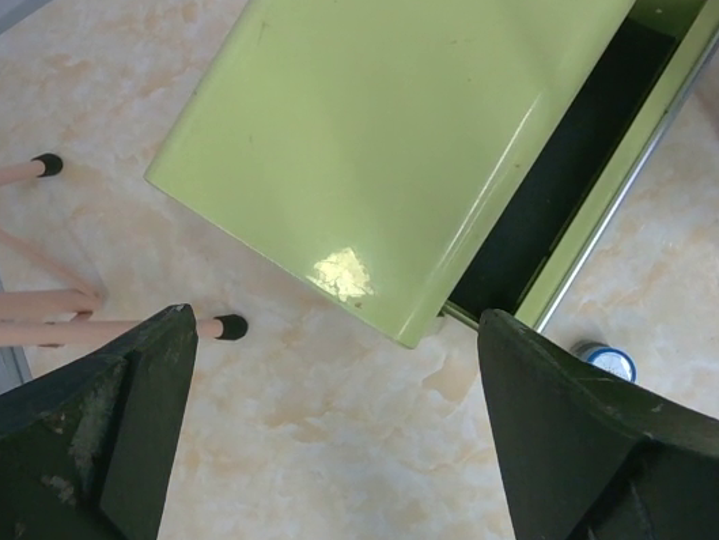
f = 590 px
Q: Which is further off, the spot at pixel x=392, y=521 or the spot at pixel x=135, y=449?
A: the spot at pixel x=392, y=521
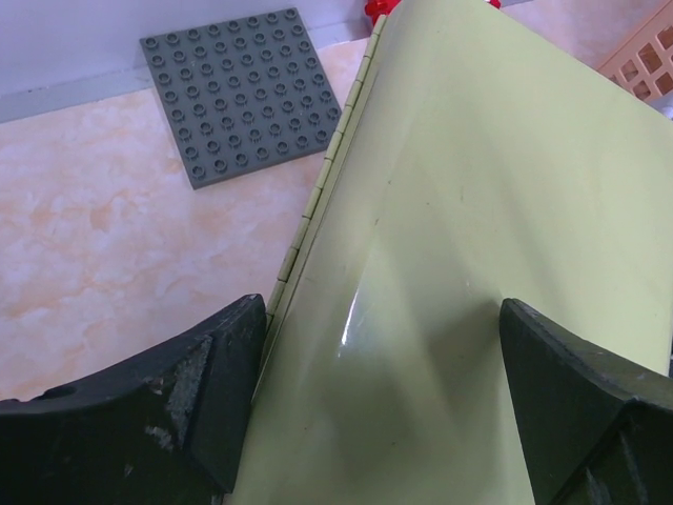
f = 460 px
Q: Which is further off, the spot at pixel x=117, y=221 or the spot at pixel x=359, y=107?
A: the spot at pixel x=117, y=221
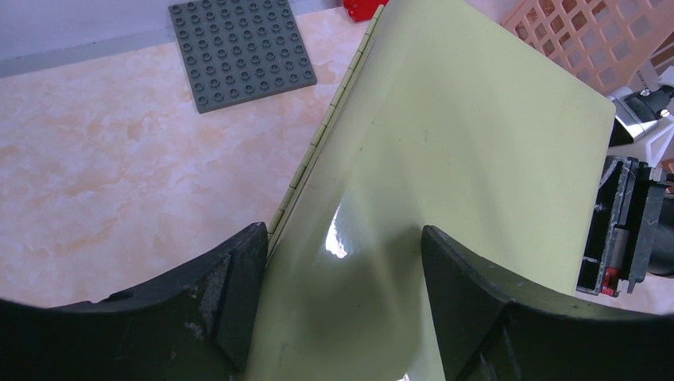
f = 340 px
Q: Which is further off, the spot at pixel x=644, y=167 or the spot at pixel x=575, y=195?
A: the spot at pixel x=644, y=167
